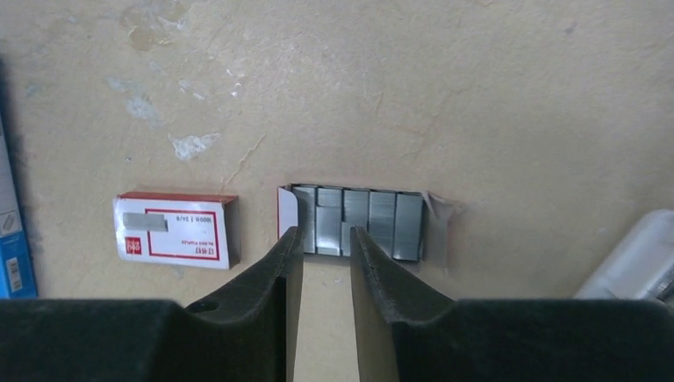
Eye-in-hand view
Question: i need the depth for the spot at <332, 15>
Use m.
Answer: 0.181

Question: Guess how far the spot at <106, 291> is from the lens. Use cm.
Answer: 23.3

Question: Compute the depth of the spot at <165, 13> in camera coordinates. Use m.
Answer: 0.197

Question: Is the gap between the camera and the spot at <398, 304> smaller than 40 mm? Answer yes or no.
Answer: No

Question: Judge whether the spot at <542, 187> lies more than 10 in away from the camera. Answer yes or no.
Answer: No

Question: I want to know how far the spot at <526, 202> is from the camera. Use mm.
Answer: 180

